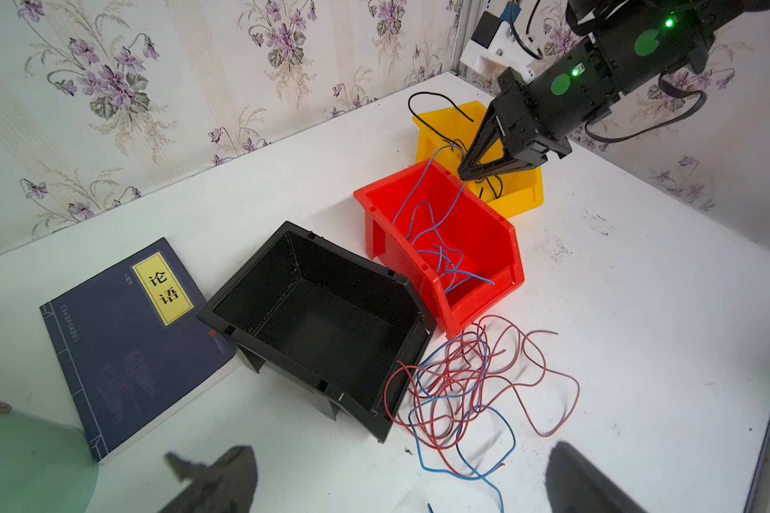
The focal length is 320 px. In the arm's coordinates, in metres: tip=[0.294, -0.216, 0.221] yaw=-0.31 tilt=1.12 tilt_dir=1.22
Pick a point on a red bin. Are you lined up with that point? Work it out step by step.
Red bin: at (475, 230)
Spot straight below the gripper: (381, 506)
Offset right in the picture ≈ 0.103 m
Offset up in the picture ≈ 0.260 m
Picture right, in the arm's axes = (cos(yaw), sin(yaw)) = (cos(-0.31), sin(-0.31)) = (0.952, -0.305)
Picture up, in the arm's axes = (-sin(yaw), cos(yaw)) = (0.305, 0.952)
Move = offset right * picture right + offset up * picture up = 0.103 * (0.952, -0.305) + 0.260 * (0.305, 0.952) = (0.177, 0.216) m
Target = tip + move = (0.294, -0.216) + (0.177, 0.216) = (0.471, 0.000) m
Length of the move = sqrt(0.177^2 + 0.216^2) = 0.279 m
Lined up (within 0.02 m)? 0.279 >= 0.02, so no
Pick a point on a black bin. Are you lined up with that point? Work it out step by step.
Black bin: at (318, 313)
Spot straight below the gripper: (381, 506)
Offset right in the picture ≈ -0.077 m
Offset up in the picture ≈ 0.169 m
Picture right, in the arm's axes = (cos(yaw), sin(yaw)) = (cos(-0.31), sin(-0.31)) = (0.952, -0.305)
Picture up, in the arm's axes = (-sin(yaw), cos(yaw)) = (0.305, 0.952)
Move = offset right * picture right + offset up * picture up = -0.077 * (0.952, -0.305) + 0.169 * (0.305, 0.952) = (-0.022, 0.184) m
Target = tip + move = (0.294, -0.216) + (-0.022, 0.184) = (0.272, -0.032) m
Length of the move = sqrt((-0.022)^2 + 0.184^2) = 0.185 m
Lined up (within 0.02 m)? 0.185 >= 0.02, so no
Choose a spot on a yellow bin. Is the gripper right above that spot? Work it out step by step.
Yellow bin: at (519, 187)
Spot straight below the gripper: (381, 506)
Offset right in the picture ≈ 0.187 m
Offset up in the picture ≈ 0.366 m
Picture right, in the arm's axes = (cos(yaw), sin(yaw)) = (cos(-0.31), sin(-0.31)) = (0.952, -0.305)
Picture up, in the arm's axes = (-sin(yaw), cos(yaw)) = (0.305, 0.952)
Move = offset right * picture right + offset up * picture up = 0.187 * (0.952, -0.305) + 0.366 * (0.305, 0.952) = (0.290, 0.291) m
Target = tip + move = (0.294, -0.216) + (0.290, 0.291) = (0.584, 0.075) m
Length of the move = sqrt(0.290^2 + 0.291^2) = 0.411 m
Lined up (within 0.02 m)? 0.411 >= 0.02, so no
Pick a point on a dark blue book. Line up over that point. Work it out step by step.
Dark blue book: at (139, 354)
Spot straight below the gripper: (381, 506)
Offset right in the picture ≈ -0.240 m
Offset up in the picture ≈ 0.113 m
Picture right, in the arm's axes = (cos(yaw), sin(yaw)) = (cos(-0.31), sin(-0.31)) = (0.952, -0.305)
Picture up, in the arm's axes = (-sin(yaw), cos(yaw)) = (0.305, 0.952)
Move = offset right * picture right + offset up * picture up = -0.240 * (0.952, -0.305) + 0.113 * (0.305, 0.952) = (-0.194, 0.181) m
Target = tip + move = (0.294, -0.216) + (-0.194, 0.181) = (0.100, -0.035) m
Length of the move = sqrt((-0.194)^2 + 0.181^2) = 0.265 m
Lined up already (within 0.02 m)? 0.265 >= 0.02, so no
